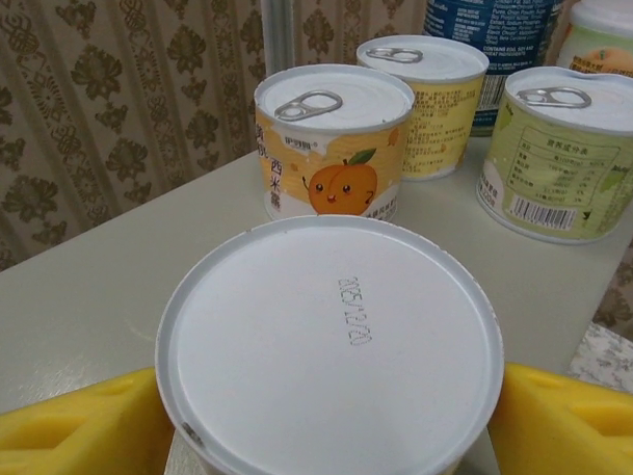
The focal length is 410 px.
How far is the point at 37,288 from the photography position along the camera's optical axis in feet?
0.59

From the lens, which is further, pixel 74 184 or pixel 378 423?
pixel 74 184

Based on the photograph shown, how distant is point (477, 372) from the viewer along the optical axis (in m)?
0.08

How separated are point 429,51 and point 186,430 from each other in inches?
9.60

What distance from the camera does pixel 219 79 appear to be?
69.7cm

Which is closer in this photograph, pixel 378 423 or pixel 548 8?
pixel 378 423

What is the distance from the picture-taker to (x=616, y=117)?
17.1cm

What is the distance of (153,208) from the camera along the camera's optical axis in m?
0.22

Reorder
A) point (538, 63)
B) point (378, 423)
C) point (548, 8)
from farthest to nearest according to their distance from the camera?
point (538, 63) > point (548, 8) > point (378, 423)

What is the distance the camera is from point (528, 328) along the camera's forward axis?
0.16 metres

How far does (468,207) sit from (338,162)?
9.2 centimetres

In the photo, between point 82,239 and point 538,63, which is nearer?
point 82,239

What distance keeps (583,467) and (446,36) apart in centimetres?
25.5

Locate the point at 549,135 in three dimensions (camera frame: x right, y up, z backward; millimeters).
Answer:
(101, 44, -173)

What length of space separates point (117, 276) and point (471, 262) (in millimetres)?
164

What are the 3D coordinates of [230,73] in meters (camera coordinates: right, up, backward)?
(-0.151, 0.287, -0.707)

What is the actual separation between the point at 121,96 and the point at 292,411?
0.63 metres

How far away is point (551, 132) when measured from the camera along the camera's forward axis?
17.1 centimetres

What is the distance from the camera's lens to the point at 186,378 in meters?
0.08

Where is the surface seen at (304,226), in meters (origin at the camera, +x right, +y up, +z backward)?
(-0.003, 0.003, -0.114)

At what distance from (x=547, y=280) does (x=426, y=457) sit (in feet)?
0.47

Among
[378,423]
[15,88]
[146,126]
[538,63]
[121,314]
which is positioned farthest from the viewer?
[146,126]

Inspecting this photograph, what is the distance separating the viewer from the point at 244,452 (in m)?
0.07
